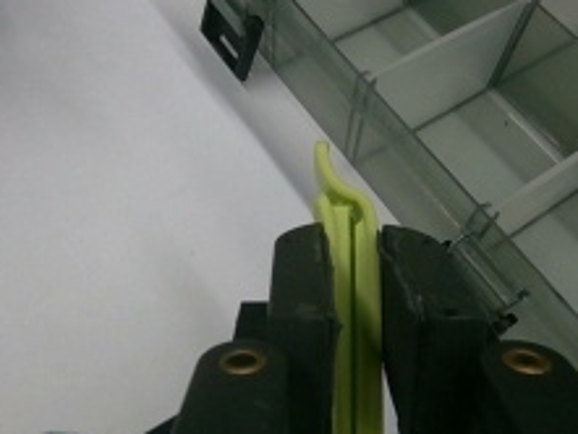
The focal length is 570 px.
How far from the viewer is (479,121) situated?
0.20 metres

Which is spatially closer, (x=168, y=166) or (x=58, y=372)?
(x=58, y=372)

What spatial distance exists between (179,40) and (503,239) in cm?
14.3

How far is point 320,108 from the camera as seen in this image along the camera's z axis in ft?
0.62

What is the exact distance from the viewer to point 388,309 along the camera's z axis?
0.09 metres

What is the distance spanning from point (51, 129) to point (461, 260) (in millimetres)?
141

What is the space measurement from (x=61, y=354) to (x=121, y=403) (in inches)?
0.90

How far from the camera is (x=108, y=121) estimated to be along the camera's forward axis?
19.7 cm

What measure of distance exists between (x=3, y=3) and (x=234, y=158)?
0.12 meters

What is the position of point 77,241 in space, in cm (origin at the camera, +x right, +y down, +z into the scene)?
(-6.4, 0.8, 17.5)

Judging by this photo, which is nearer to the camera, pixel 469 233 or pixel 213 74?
pixel 469 233

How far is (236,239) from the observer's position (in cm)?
17.7

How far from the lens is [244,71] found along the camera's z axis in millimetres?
197

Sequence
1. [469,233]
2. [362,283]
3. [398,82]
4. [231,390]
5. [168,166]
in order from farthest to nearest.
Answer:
[168,166] > [398,82] > [469,233] > [362,283] > [231,390]

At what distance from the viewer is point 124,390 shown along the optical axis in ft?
0.51

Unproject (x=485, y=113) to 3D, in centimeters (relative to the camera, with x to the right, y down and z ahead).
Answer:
(6.9, -3.6, 20.0)

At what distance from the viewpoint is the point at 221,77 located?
208 millimetres

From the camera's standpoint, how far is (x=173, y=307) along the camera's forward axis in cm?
16.6

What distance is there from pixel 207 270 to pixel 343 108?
63 millimetres

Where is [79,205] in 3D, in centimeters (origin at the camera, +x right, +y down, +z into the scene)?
(-6.6, -0.4, 18.1)

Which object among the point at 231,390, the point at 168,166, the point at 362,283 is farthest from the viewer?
the point at 168,166

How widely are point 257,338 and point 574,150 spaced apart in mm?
151

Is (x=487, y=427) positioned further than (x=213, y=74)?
No
